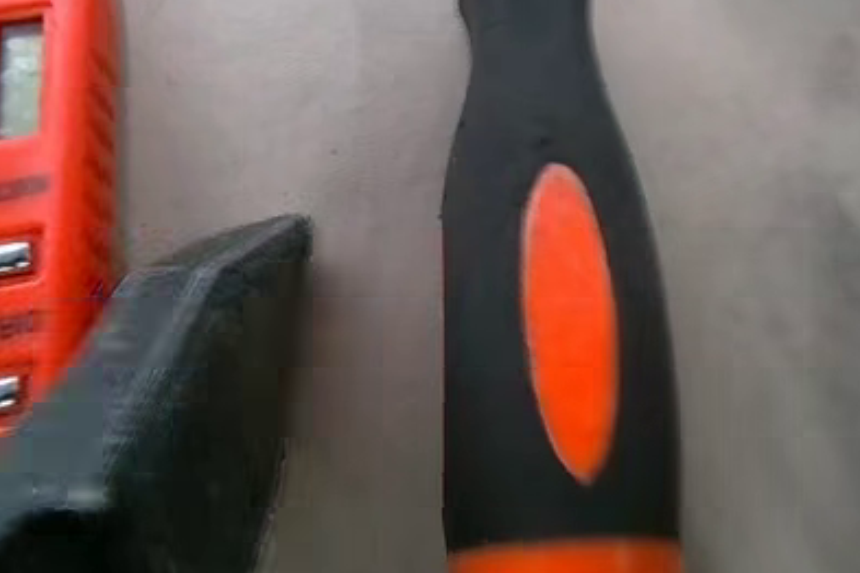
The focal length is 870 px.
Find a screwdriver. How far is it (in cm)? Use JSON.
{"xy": [559, 348], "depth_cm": 8.5}
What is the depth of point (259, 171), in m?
0.11
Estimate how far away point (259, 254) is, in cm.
8.3
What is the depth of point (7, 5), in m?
0.10
